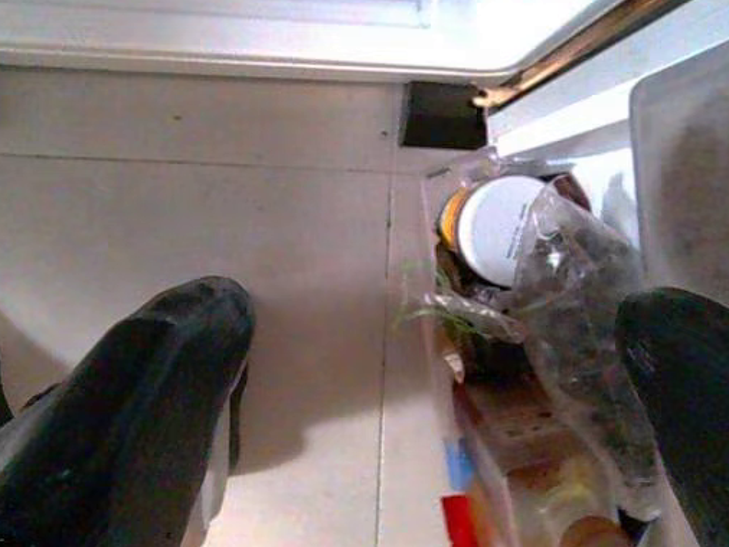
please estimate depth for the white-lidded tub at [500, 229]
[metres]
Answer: 0.36 metres
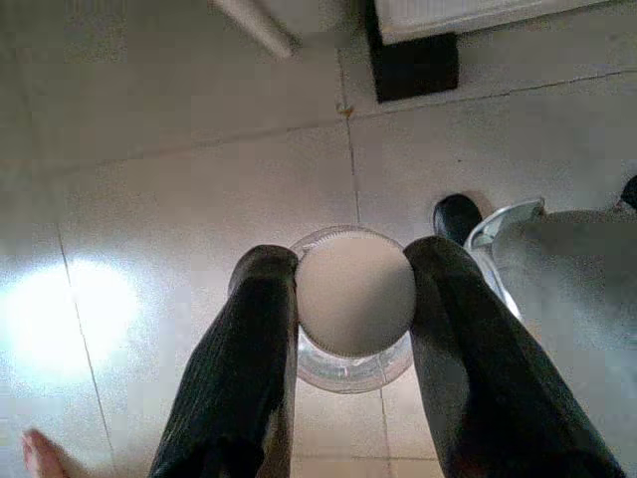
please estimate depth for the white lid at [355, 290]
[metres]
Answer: 0.09 metres
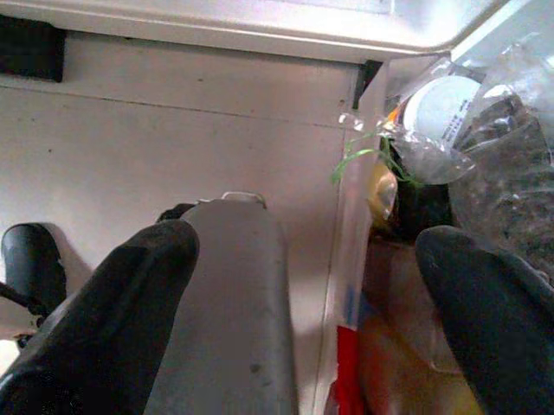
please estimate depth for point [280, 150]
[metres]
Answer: 0.52 metres
